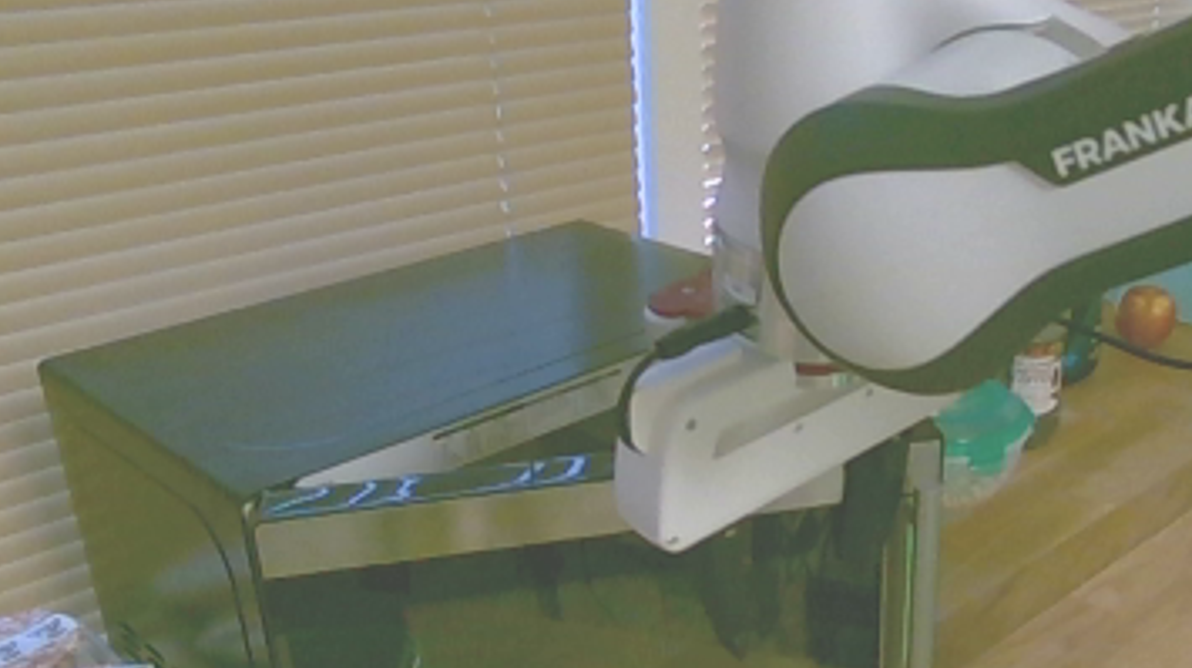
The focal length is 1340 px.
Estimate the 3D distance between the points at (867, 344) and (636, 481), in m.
0.176
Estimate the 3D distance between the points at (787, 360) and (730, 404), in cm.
3.3
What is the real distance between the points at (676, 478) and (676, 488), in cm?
0.5
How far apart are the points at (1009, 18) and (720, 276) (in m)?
0.164
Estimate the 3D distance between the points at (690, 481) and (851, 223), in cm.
18.8
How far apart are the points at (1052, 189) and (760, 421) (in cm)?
22.8
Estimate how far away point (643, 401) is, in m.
0.545
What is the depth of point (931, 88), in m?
0.423
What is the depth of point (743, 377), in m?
0.559
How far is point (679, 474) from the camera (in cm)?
55.8
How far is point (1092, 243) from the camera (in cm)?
38.4
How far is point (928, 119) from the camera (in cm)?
39.6
